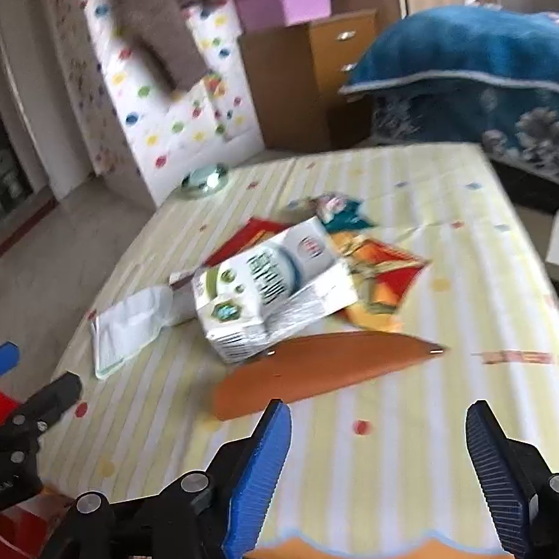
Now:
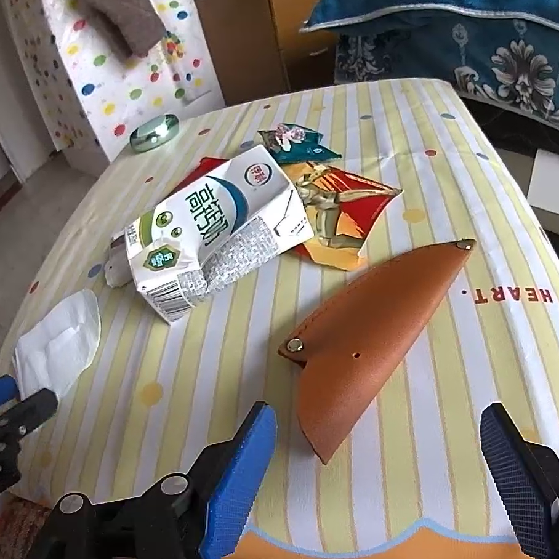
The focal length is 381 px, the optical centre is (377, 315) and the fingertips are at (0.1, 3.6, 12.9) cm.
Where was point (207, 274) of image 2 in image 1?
[267, 329]
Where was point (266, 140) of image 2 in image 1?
[313, 209]
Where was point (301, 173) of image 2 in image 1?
[344, 243]
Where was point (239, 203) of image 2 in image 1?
[294, 271]
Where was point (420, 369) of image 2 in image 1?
[436, 412]
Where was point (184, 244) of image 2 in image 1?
[246, 300]
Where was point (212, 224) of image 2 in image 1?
[271, 286]
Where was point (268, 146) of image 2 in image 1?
[315, 216]
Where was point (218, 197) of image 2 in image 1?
[276, 263]
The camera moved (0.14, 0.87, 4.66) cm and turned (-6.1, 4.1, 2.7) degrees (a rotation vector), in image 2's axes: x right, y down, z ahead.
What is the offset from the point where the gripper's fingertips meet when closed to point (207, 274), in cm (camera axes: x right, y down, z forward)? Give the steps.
Match in image 1: (267, 329)
Lens distortion: too large to triangulate
Estimated depth ≈ 18.3 cm
Right of the camera ≈ -8.9 cm
Down from the camera ≈ -2.1 cm
From the fingertips = (right, down, depth) − fingertips = (-8.9, -2.1, 18.3) − (0.1, 3.6, 12.9) = (-9.0, -5.7, 5.4) cm
Between the fingers? no
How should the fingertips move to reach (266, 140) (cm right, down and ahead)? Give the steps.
Match in image 1: (313, 209)
Lens distortion: too large to triangulate
Estimated depth ≈ 28.0 cm
Right of the camera ≈ -9.1 cm
Down from the camera ≈ -14.4 cm
From the fingertips = (right, down, depth) − fingertips = (-9.1, -14.4, 28.0) − (0.1, 3.6, 12.9) = (-9.2, -18.0, 15.1) cm
Between the fingers? no
